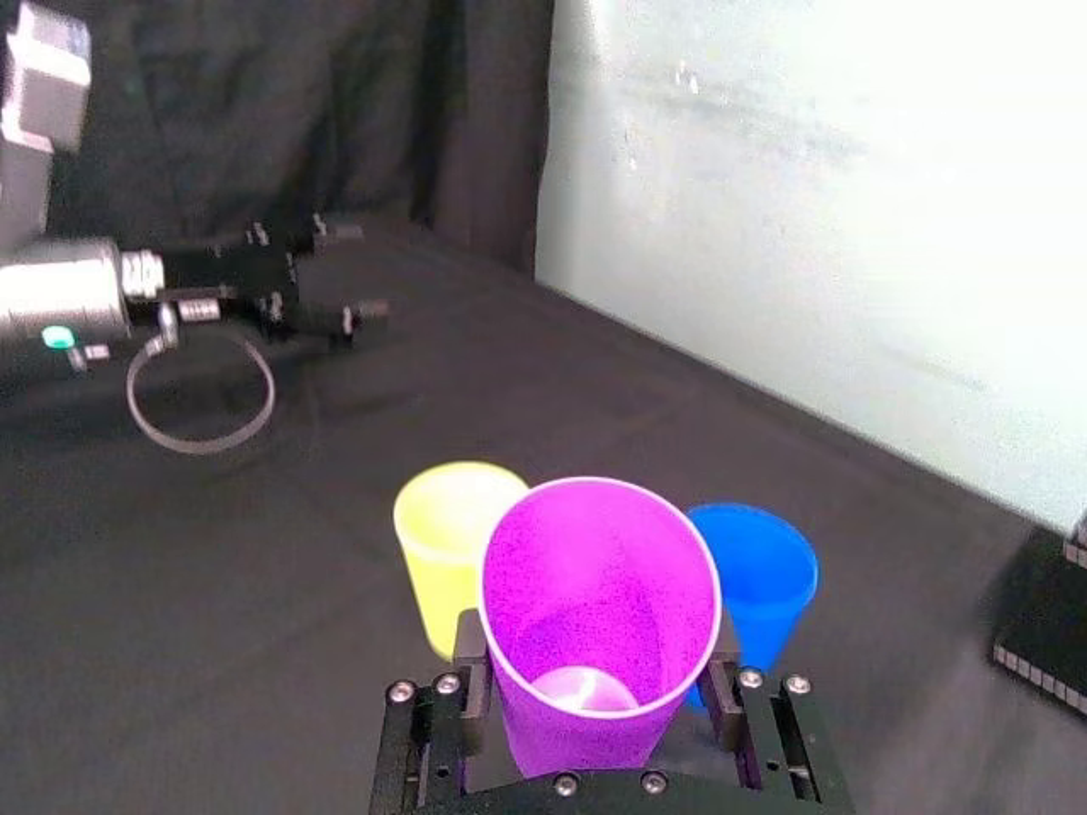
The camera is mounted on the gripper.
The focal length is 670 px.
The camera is 29.0 cm above the table.
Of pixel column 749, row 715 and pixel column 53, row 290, pixel column 53, row 290 is lower.
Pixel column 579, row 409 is 0.0 cm above the table.
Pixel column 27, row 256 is 14.8 cm above the table.
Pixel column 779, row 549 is 7.1 cm above the table.
